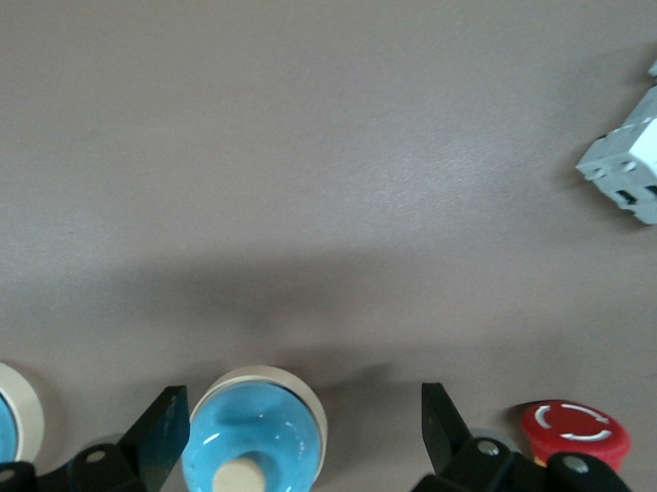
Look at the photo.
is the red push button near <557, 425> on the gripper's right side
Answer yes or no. Yes
